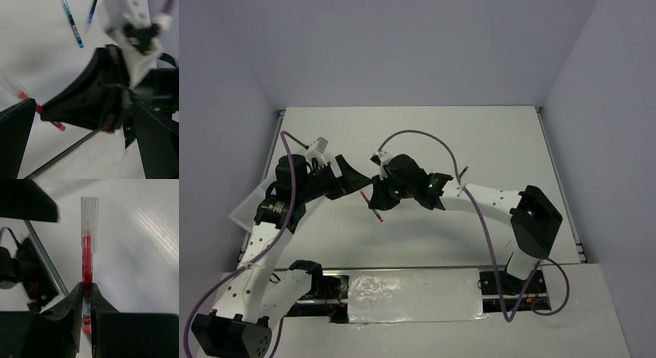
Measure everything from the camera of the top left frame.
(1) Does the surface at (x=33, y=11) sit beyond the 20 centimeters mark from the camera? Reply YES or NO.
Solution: YES.
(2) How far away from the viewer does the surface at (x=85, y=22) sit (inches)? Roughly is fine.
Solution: The surface at (x=85, y=22) sits about 19 inches away.
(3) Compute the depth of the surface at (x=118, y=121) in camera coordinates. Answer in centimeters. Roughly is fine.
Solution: Roughly 22 centimeters.
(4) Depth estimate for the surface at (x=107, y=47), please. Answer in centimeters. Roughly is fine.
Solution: Maybe 21 centimeters.
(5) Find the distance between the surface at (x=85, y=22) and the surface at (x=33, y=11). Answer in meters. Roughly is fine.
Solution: Approximately 0.15 meters.
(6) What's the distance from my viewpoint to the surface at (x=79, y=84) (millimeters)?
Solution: 223 millimeters, roughly.
